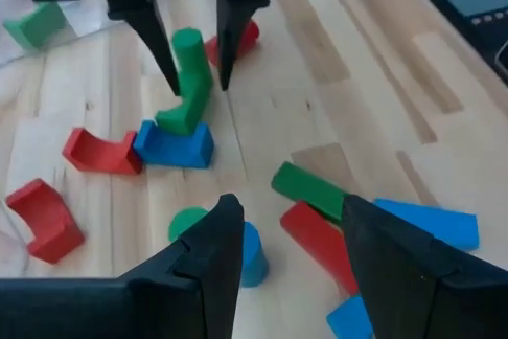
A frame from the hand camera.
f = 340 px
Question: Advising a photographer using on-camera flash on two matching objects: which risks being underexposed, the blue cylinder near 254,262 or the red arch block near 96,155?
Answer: the red arch block

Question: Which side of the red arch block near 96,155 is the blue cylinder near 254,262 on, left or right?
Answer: right

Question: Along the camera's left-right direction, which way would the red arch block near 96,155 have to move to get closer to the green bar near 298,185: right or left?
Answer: right

